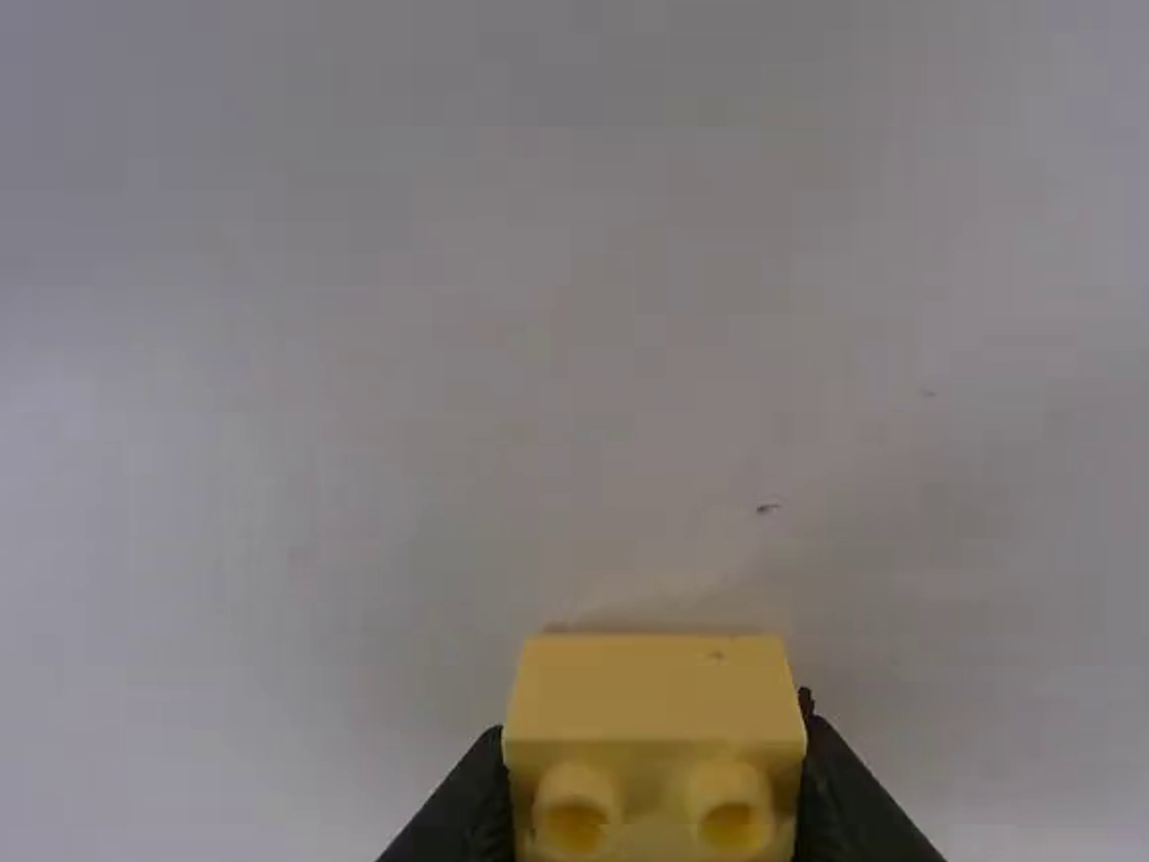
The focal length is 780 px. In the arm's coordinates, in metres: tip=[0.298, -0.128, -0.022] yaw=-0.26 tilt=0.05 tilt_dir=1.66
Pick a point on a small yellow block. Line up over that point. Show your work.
Small yellow block: at (654, 686)
Going straight down, the gripper lands at: (654, 763)
Error right in the picture ≈ 0.000 m
Error up in the picture ≈ 0.012 m
Picture right, in the arm's axes = (cos(yaw), sin(yaw)) = (cos(-0.26), sin(-0.26)) = (0.966, -0.257)
Picture up, in the arm's axes = (-sin(yaw), cos(yaw)) = (0.257, 0.966)
Move = error right * picture right + error up * picture up = 0.000 * (0.966, -0.257) + 0.012 * (0.257, 0.966) = (0.003, 0.012) m
New position = tip + move = (0.298, -0.128) + (0.003, 0.012) = (0.301, -0.116) m
Distance to move = sqrt(0.003^2 + 0.012^2) = 0.012 m
Lined up already (within 0.02 m)? 0.012 < 0.02, so yes
